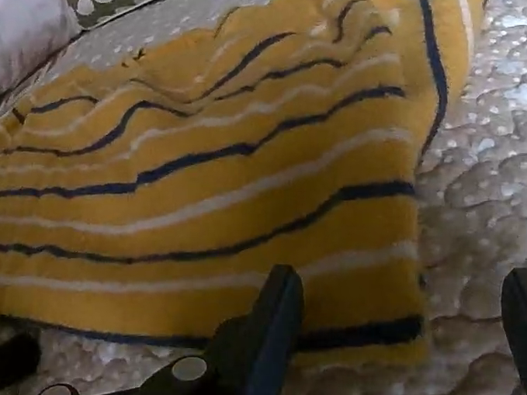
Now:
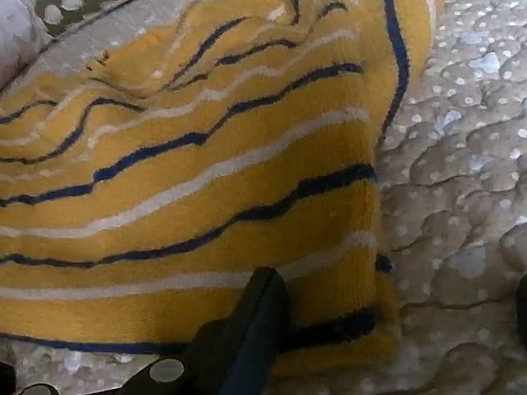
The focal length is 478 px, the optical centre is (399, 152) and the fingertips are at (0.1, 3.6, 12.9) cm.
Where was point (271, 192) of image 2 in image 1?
[319, 205]
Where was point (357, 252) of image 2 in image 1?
[399, 263]
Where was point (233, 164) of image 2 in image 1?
[282, 177]
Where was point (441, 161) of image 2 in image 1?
[474, 186]
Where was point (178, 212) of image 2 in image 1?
[224, 218]
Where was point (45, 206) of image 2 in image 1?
[83, 200]
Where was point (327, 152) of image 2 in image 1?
[370, 168]
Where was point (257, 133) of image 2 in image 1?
[305, 148]
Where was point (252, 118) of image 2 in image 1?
[302, 134]
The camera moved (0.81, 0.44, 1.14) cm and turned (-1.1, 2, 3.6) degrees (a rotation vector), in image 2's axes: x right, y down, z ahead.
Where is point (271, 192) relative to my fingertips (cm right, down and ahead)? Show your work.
Match in image 1: (319, 205)
Lens distortion: small
With the camera's turn undone = (319, 205) rotated by (1.1, -2, -3.6) degrees = (305, 202)
Disparity in x = 305 - 271 = 34 px
Pixels from centre = 305 - 399 = -94 px
Depth = (focal length × move right - pixels from centre × move ahead) / disparity = (478 × 0.81 - (-94) × 1.14) / 34 = (387.18 - (-107.16)) / 34 = 494.34 / 34 = 14.5 cm
Right of the camera = (x - centre x) × depth / focal length = (271 - 399) × 14.5 / 478 = -3.9 cm
Down from the camera = (y - centre y) × depth / focal length = (192 - 152) × 14.5 / 478 = 1.2 cm
Offset = (right, down, depth) - fingertips = (-3.9, 1.2, 14.5) - (0.1, 3.6, 12.9) = (-4.0, -2.4, 1.6) cm
Between the fingers? no
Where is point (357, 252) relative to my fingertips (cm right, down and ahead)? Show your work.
Match in image 1: (399, 263)
Lens distortion: small
With the camera's turn undone = (399, 263) rotated by (1.1, -2, -3.6) degrees = (389, 254)
Disparity in x = 389 - 357 = 32 px
Pixels from centre = 389 - 399 = -10 px
Depth = (focal length × move right - pixels from centre × move ahead) / disparity = (478 × 0.81 - (-10) × 1.14) / 32 = (387.18 - (-11.4)) / 32 = 398.58 / 32 = 12.5 cm
Right of the camera = (x - centre x) × depth / focal length = (357 - 399) × 12.5 / 478 = -1.1 cm
Down from the camera = (y - centre y) × depth / focal length = (252 - 152) × 12.5 / 478 = 2.6 cm
Offset = (right, down, depth) - fingertips = (-1.1, 2.6, 12.5) - (0.1, 3.6, 12.9) = (-1.2, -1.0, -0.4) cm
Between the fingers? maybe
